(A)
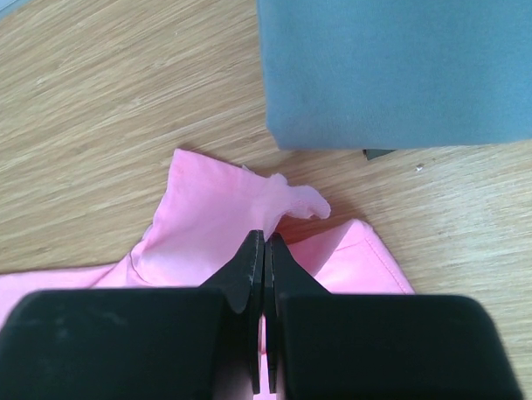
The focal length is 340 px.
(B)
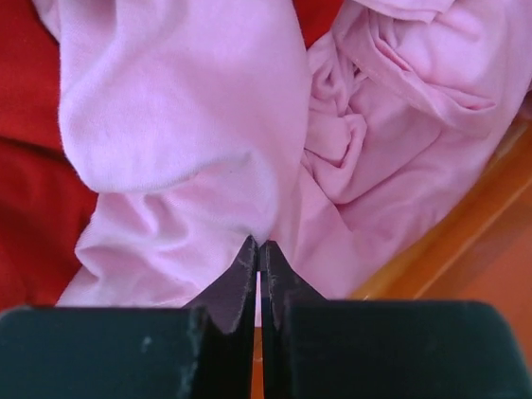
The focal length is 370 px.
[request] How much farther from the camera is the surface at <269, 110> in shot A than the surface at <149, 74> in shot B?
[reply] 70 mm
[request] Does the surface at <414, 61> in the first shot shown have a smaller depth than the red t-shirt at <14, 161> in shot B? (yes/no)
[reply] no
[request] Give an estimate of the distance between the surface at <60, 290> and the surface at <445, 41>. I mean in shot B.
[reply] about 189 mm
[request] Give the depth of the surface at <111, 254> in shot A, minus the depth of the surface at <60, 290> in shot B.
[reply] 173 mm
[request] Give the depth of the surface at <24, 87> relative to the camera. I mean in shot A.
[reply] about 289 mm
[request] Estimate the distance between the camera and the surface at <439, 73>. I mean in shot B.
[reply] about 169 mm
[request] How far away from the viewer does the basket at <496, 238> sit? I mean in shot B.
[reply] about 174 mm
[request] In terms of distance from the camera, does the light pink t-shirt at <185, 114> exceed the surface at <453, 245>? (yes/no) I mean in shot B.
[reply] no
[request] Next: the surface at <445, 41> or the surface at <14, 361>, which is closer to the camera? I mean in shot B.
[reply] the surface at <14, 361>
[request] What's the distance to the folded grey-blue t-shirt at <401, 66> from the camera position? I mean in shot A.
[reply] about 173 mm
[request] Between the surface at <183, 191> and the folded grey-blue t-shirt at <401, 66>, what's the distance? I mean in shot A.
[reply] about 173 mm
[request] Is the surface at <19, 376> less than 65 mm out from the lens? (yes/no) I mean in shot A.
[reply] yes
